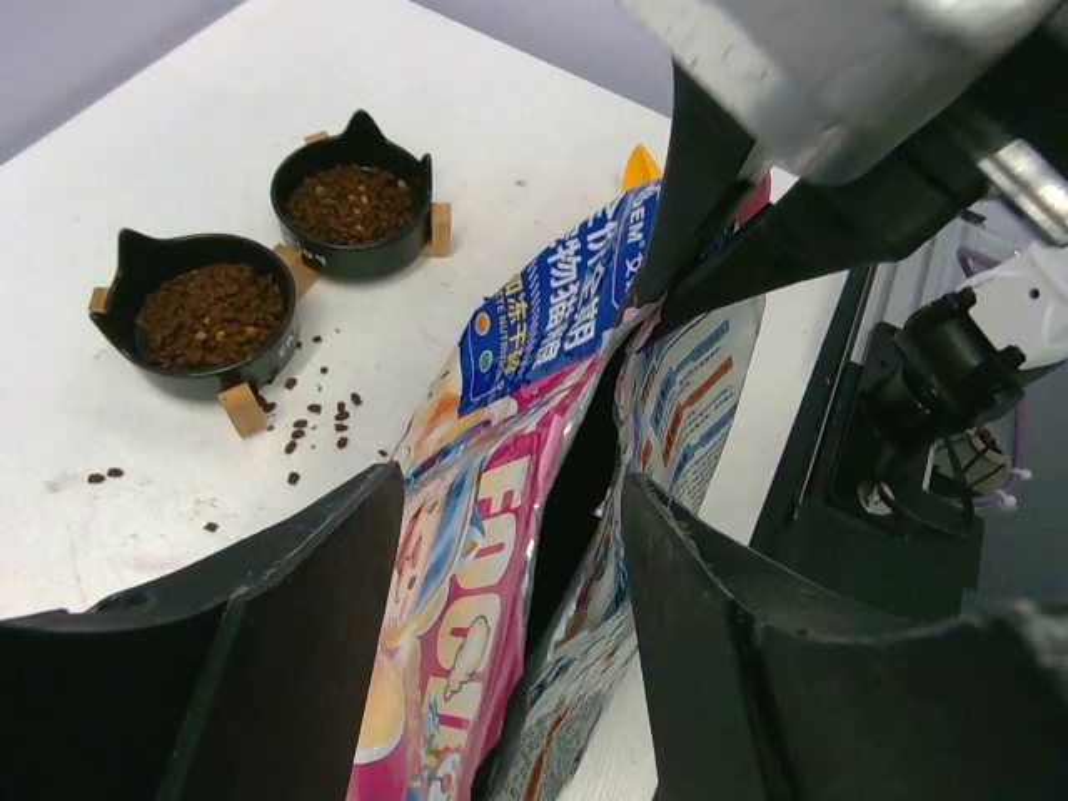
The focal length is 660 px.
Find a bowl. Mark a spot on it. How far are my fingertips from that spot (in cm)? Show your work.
Where the fingertips would meet: pixel (508, 483), depth ≈ 14.9 cm
Bowl: pixel (361, 146), depth ≈ 55.9 cm
Ahead = object depth - fingertip depth = 55.9 - 14.9 = 41.0 cm
Right of the fingertips ≈ -14.0 cm
Down from the fingertips ≈ -24.1 cm
Total distance = √(ahead² + right² + down²) = √(41.0² + (-14.0)² + (-24.1)²) = 49.6 cm
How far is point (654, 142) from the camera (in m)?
0.682
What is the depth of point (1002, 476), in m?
0.532
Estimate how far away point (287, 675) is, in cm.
8.5
